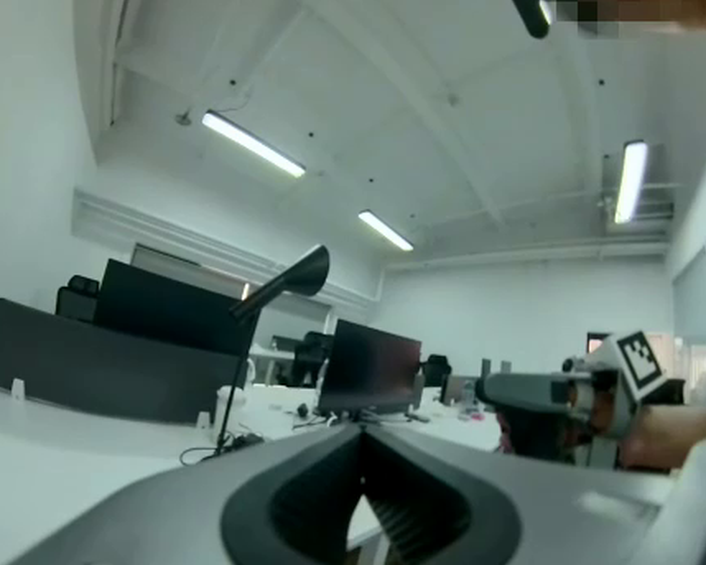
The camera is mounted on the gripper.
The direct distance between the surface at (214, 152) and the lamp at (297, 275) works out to 3.8m.
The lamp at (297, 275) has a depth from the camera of 0.6m.
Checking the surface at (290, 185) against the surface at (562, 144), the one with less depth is the surface at (562, 144).
